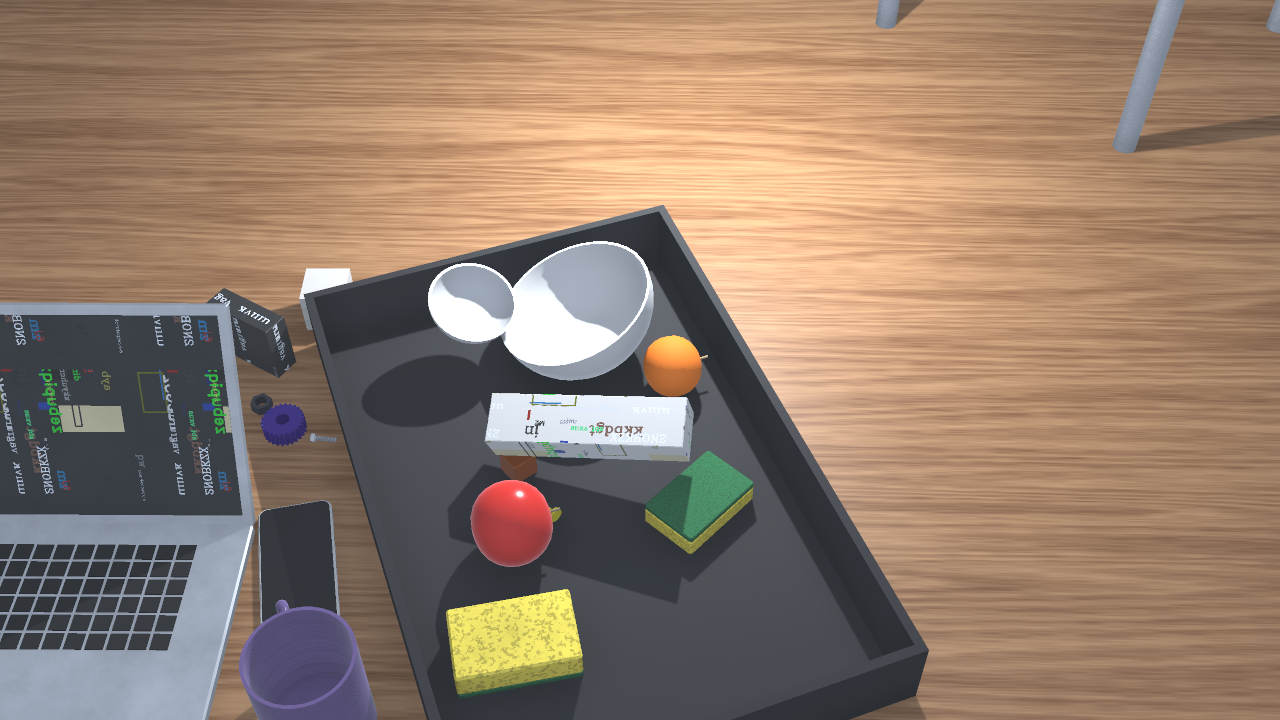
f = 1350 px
From the camera's point of view, which is nearer: pixel column 148, row 671 or pixel column 232, row 305?
Answer: Pixel column 148, row 671.
I need the actual distance from pixel column 500, row 546 to the bowl at column 472, row 303, not the on-screen one.
Answer: 0.31 meters.
What's the straight distance from the sponge at column 699, row 502 over to pixel column 148, row 671?
Answer: 0.51 meters.
Determine whether pixel column 427, row 329 is positioned farther from the camera than the sponge at column 699, row 502. Reply YES or NO.
Answer: YES.
